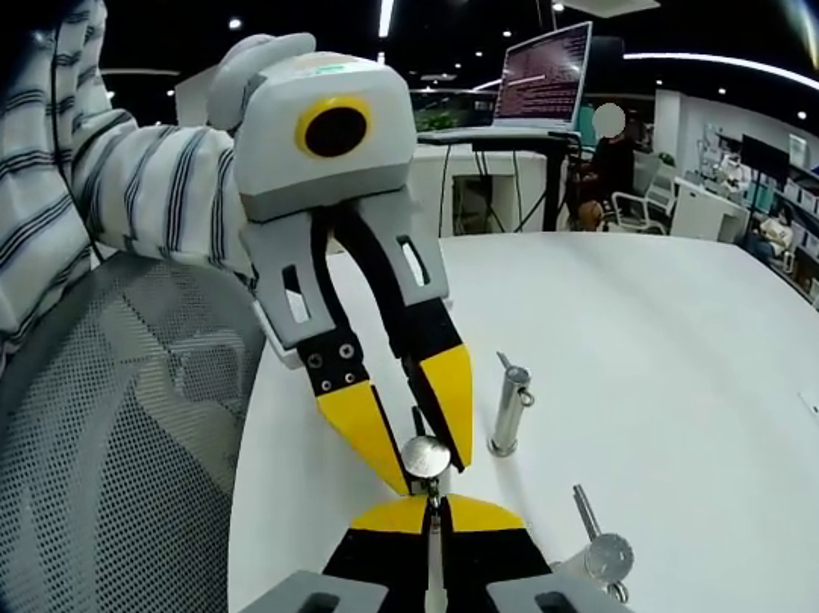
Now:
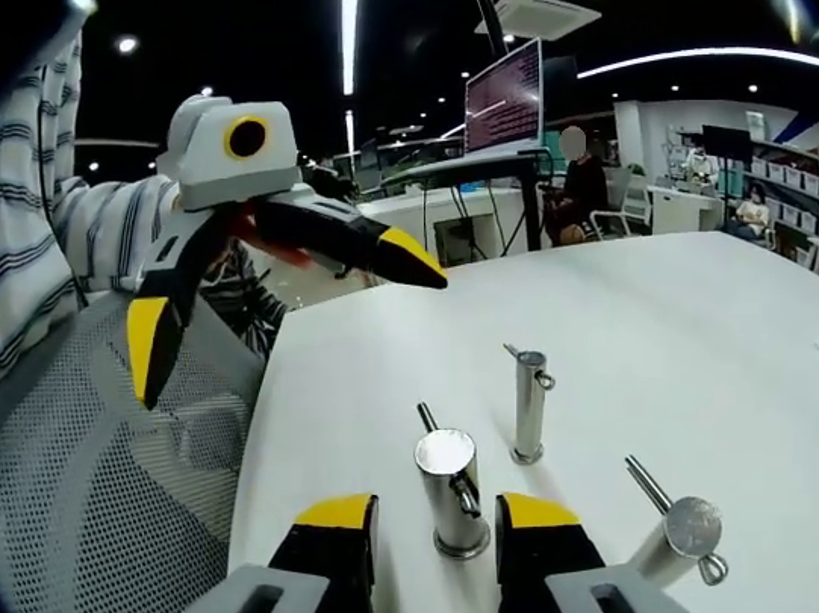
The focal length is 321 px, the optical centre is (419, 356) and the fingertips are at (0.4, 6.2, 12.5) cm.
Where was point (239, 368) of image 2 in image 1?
[244, 315]
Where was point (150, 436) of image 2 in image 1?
[151, 376]
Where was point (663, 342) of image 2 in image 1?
[651, 359]
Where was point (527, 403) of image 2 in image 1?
[508, 410]
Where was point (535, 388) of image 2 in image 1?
[516, 399]
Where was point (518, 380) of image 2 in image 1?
[503, 386]
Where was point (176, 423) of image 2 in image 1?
[172, 358]
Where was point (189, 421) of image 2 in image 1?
[186, 357]
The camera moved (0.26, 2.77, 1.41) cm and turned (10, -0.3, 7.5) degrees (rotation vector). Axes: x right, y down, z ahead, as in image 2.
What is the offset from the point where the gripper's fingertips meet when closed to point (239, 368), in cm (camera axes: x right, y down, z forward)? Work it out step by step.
In image 1: (244, 315)
Lens distortion: too large to triangulate
Estimated depth ≈ 28.7 cm
Right of the camera ≈ -18.1 cm
Down from the camera ≈ 1.3 cm
Offset = (right, down, depth) − fingertips = (-18.1, 1.3, 28.7) − (0.4, 6.2, 12.5) = (-18.5, -4.9, 16.2) cm
If I closed now, would that point be between the fingertips? no
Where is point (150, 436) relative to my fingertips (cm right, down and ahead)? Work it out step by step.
In image 1: (151, 376)
Lens distortion: too large to triangulate
Estimated depth ≈ 16.6 cm
Right of the camera ≈ -19.6 cm
Down from the camera ≈ 5.9 cm
Offset = (right, down, depth) − fingertips = (-19.6, 5.9, 16.6) − (0.4, 6.2, 12.5) = (-20.0, -0.3, 4.1) cm
If I closed now, would that point be between the fingertips? no
